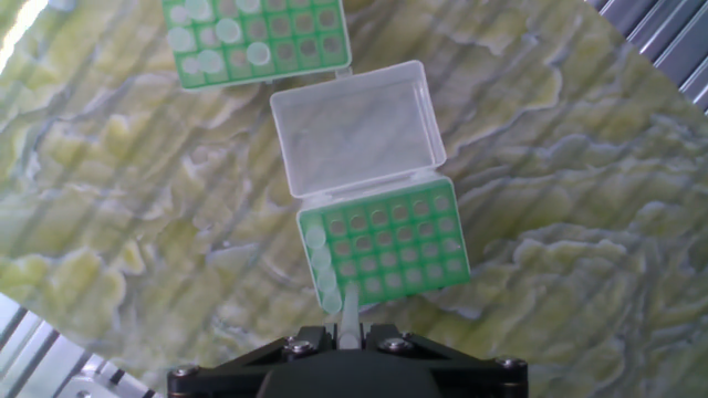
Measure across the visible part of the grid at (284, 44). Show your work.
Physical span ≈ 12.3 cm
Endpoints: (169, 44), (349, 44)
Apparent span = 349 − 169 = 180 px
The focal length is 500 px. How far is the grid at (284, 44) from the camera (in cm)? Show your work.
Depth = focal length × physical span / apparent span = 500 × 12.3 / 180 = 34.2 cm
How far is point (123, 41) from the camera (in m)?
0.473
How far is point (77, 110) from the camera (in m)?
0.485
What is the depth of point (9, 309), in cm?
52.6
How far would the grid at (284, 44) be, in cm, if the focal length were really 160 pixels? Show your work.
Depth = focal length × physical span / apparent span = 160 × 12.3 / 180 = 10.9 cm
